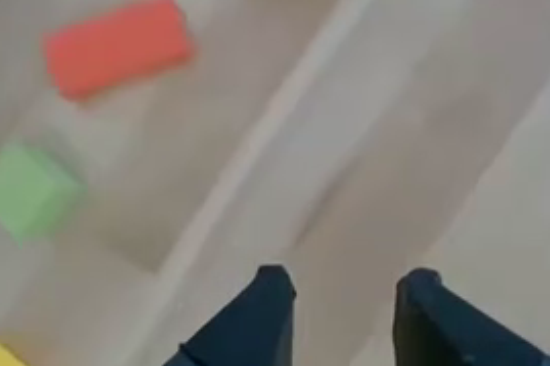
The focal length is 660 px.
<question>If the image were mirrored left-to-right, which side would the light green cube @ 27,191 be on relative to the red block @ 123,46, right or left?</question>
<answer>right</answer>
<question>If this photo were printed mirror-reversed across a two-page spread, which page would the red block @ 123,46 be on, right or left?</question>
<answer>right</answer>
